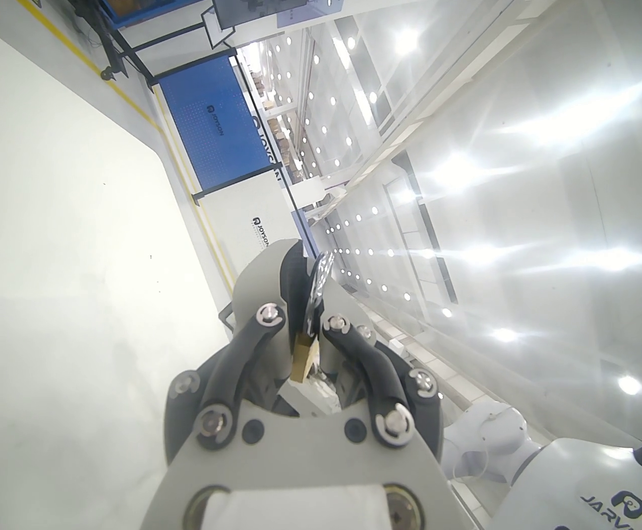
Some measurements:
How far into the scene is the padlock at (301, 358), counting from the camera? The padlock at (301, 358) has a depth from the camera of 0.11 meters.
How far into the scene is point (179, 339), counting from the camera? Point (179, 339) has a depth from the camera of 0.41 meters.
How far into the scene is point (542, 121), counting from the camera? Point (542, 121) has a depth from the camera of 2.48 meters.
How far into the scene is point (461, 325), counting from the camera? Point (461, 325) has a depth from the camera of 4.89 meters.
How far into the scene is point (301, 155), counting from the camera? Point (301, 155) has a depth from the camera of 6.64 meters.
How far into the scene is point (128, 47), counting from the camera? Point (128, 47) has a depth from the camera of 2.08 meters.
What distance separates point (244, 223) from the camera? Point (244, 223) has a depth from the camera of 3.04 meters.
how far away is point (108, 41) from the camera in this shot Seen from the camera, point (108, 41) lies at a depth of 1.57 meters.
